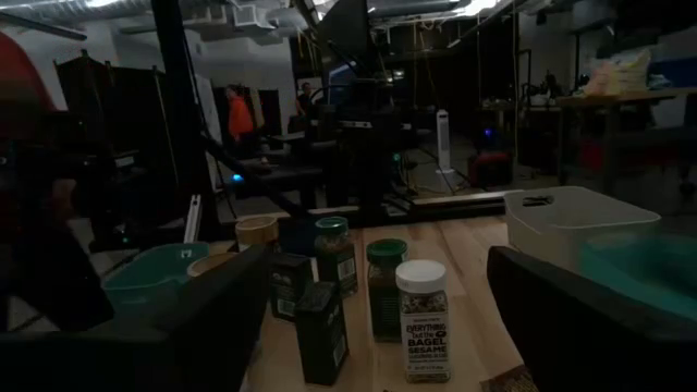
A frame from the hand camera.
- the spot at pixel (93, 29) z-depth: 4.00 m
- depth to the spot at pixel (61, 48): 3.83 m
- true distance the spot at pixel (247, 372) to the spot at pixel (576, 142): 3.40 m
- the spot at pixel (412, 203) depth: 0.82 m
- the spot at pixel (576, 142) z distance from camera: 3.01 m
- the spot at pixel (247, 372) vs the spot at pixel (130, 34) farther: The spot at pixel (130, 34)
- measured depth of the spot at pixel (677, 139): 2.55 m
